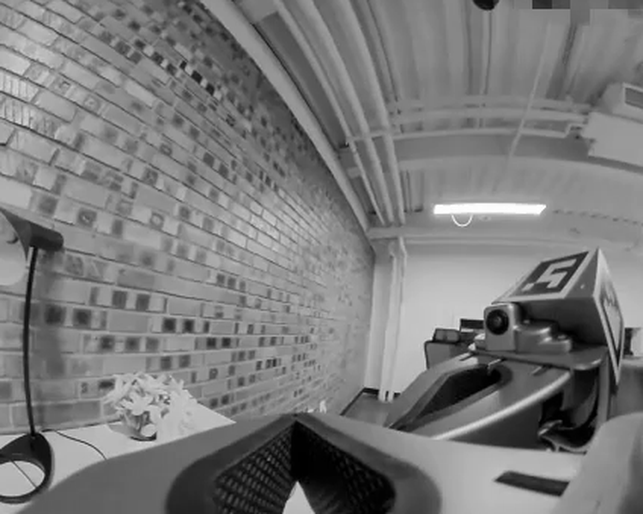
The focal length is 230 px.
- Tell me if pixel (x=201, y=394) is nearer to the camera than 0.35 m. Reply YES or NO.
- NO.
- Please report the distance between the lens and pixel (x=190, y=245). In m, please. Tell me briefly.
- Around 0.681 m.
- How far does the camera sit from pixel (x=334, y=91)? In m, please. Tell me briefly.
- 1.392 m from the camera.
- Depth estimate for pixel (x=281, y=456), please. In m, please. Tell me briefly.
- I'd say 0.073 m.
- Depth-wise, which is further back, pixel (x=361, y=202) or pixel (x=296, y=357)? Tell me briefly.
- Farther: pixel (x=361, y=202)
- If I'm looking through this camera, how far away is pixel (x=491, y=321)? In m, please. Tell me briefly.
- Somewhere near 0.141 m.
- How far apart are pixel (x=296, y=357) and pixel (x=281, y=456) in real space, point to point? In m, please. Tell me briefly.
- Around 1.356 m.
